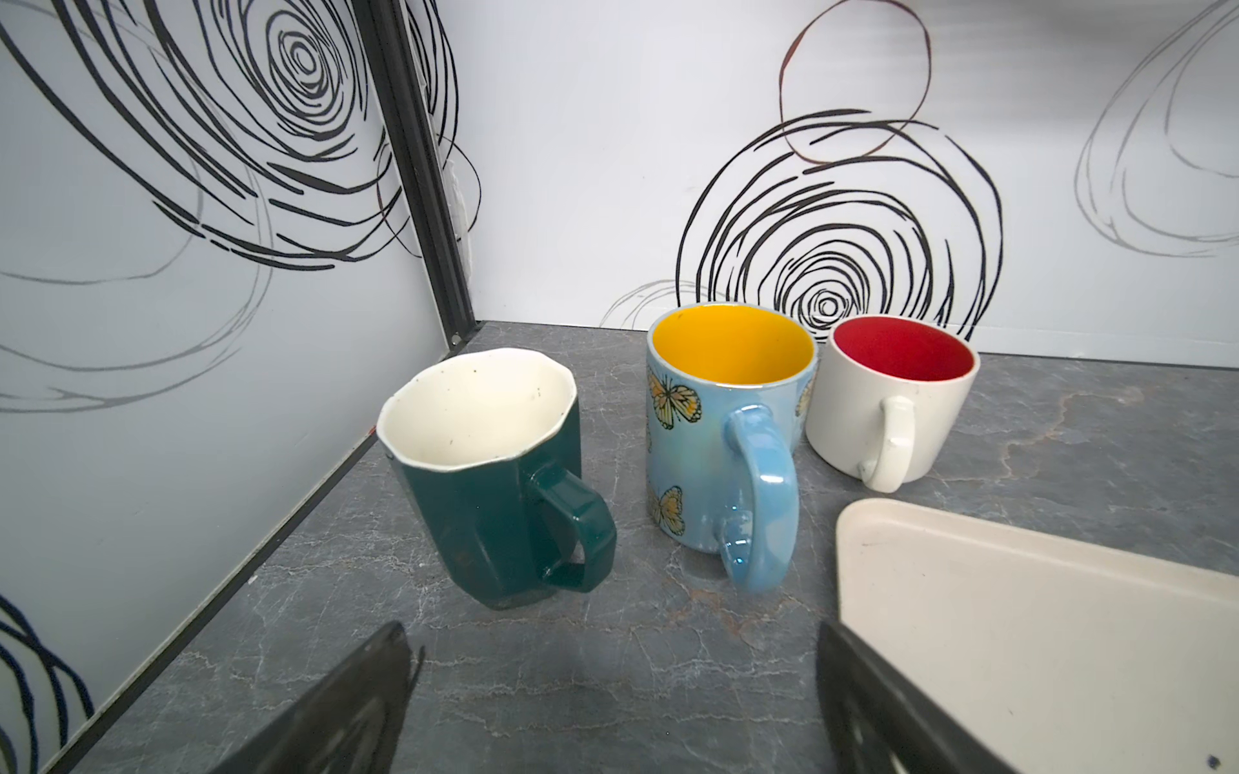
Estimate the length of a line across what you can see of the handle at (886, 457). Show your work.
True span ≈ 5.4 cm
Edge pixels: (876, 491), (906, 398)
Span in pixels = √((906 - 876)² + (491 - 398)²) = 98 px
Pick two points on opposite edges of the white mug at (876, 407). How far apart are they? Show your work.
True span ≈ 11.1 cm
Edge pixels: (846, 473), (917, 321)
Span in pixels = √((917 - 846)² + (473 - 321)²) = 168 px
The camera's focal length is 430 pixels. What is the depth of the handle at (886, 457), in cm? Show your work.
Distance from the camera = focal length · true span / span in pixels = 430 · 5.4 / 98 = 23.7 cm
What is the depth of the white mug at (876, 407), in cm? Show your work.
Distance from the camera = focal length · true span / span in pixels = 430 · 11.1 / 168 = 28.4 cm
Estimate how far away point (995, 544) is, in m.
0.249
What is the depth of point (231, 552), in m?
0.309
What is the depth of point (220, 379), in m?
0.299
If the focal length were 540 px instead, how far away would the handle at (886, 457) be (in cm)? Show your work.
Distance from the camera = focal length · true span / span in pixels = 540 · 5.4 / 98 = 29.8 cm
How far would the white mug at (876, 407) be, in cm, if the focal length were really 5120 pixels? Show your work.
Distance from the camera = focal length · true span / span in pixels = 5120 · 11.1 / 168 = 338.3 cm
